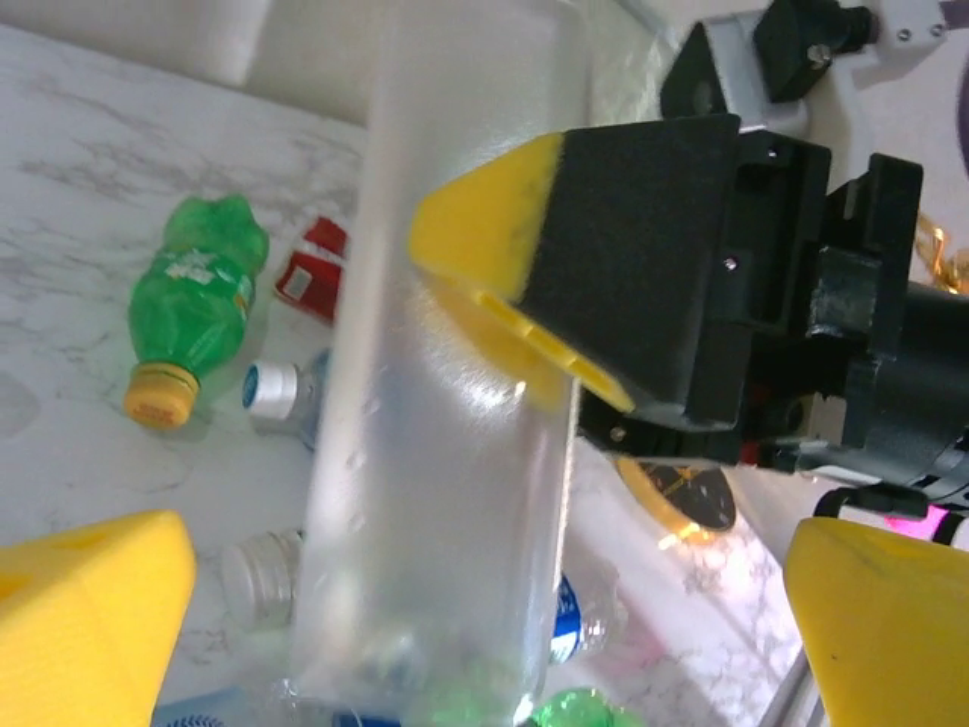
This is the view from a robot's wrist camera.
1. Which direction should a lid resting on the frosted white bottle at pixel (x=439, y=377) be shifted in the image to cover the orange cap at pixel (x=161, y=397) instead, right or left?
left
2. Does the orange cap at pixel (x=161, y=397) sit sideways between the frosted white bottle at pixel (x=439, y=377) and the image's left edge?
yes
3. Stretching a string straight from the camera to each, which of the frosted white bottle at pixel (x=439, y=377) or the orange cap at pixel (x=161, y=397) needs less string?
the frosted white bottle
